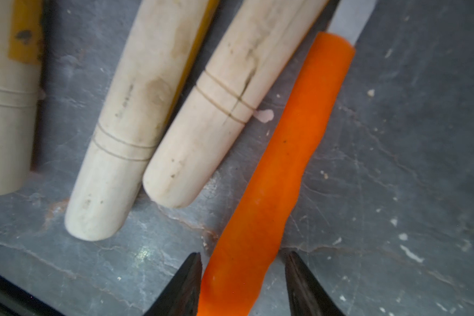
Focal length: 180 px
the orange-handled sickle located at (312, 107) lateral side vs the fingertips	right
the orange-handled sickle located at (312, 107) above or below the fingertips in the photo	above
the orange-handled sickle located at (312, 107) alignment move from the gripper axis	right by 2.5 cm; up by 7.3 cm
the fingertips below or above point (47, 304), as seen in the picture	above
